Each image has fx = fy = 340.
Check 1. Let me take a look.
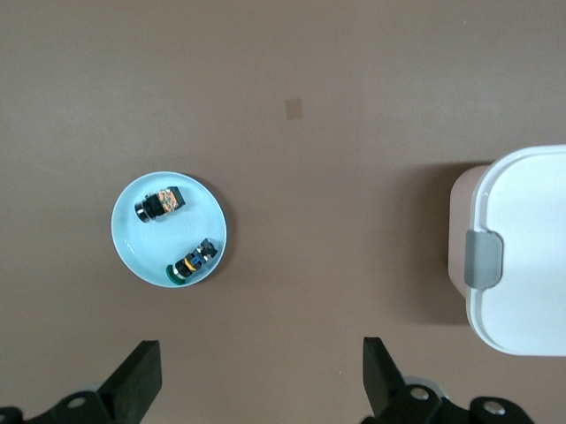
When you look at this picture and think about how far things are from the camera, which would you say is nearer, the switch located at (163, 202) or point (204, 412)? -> The switch located at (163, 202) is in front.
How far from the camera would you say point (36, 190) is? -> Somewhere near 0.559 m.
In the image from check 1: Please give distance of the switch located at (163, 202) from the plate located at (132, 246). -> Roughly 0.105 m.
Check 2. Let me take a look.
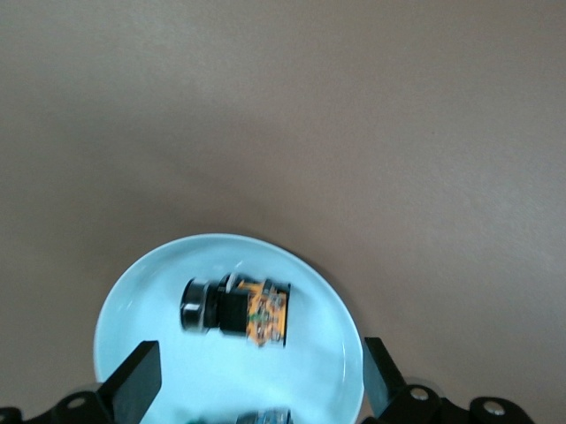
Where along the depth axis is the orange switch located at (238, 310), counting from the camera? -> Somewhere near 0.214 m.
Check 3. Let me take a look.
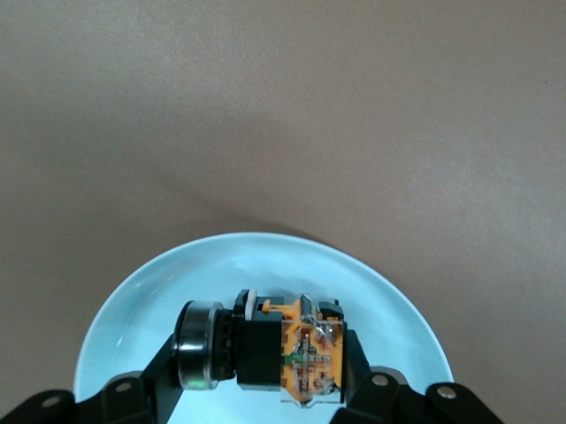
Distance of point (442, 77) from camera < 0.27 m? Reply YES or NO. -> YES
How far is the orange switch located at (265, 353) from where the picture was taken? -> Roughly 0.136 m from the viewpoint.
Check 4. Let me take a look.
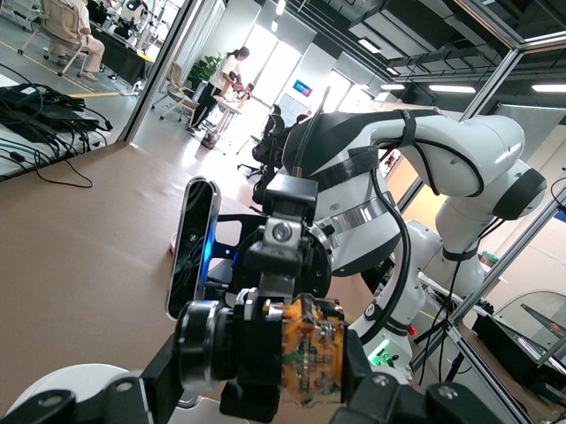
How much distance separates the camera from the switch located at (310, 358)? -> I'd estimate 0.134 m.
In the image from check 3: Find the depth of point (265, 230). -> Estimated at 0.166 m.
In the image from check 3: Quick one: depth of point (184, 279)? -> Roughly 0.168 m.
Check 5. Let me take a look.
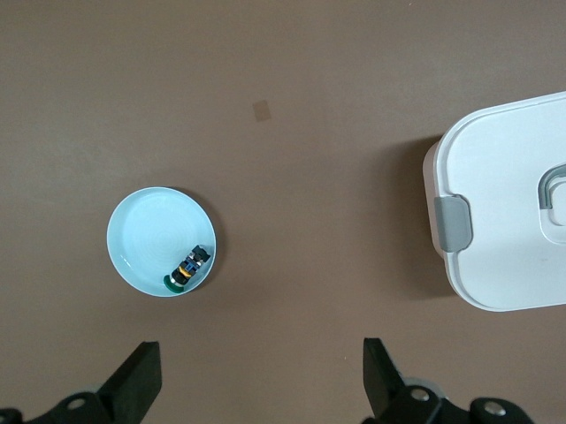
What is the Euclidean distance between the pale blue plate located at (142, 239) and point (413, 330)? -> About 0.481 m.
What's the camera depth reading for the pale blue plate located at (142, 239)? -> Somewhere near 0.579 m.
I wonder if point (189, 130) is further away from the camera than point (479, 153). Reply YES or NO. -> YES
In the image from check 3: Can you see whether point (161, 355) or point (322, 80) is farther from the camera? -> Point (322, 80) is further.
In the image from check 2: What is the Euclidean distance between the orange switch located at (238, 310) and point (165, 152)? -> Close to 0.116 m.
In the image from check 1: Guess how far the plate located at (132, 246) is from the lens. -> Roughly 0.560 m from the viewpoint.
